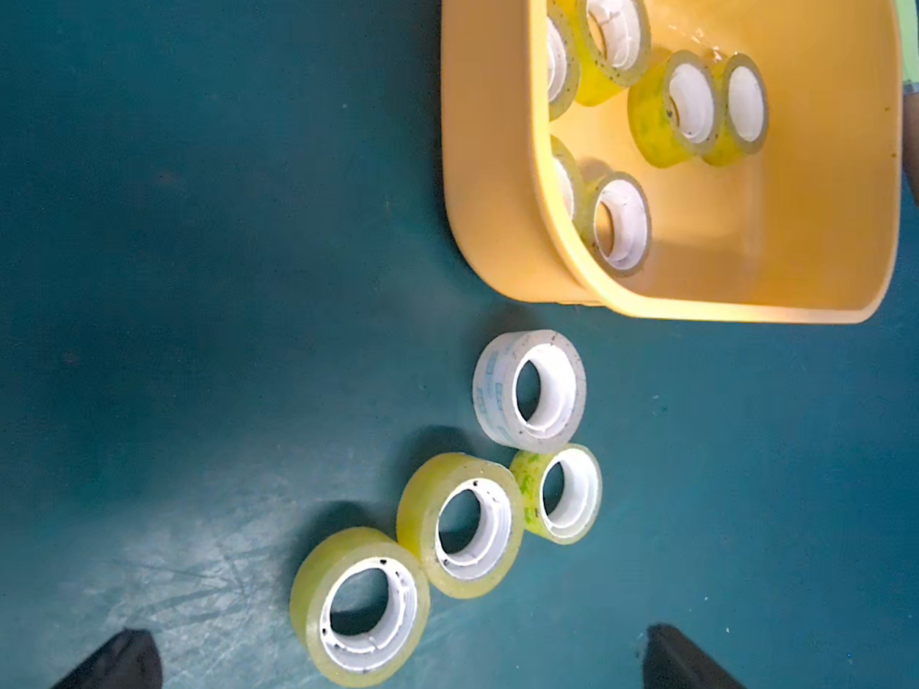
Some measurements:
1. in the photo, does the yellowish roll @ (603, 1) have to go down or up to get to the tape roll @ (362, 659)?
down
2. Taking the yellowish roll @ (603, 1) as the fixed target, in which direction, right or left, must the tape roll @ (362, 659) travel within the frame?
right
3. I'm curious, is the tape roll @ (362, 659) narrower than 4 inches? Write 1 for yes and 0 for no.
1
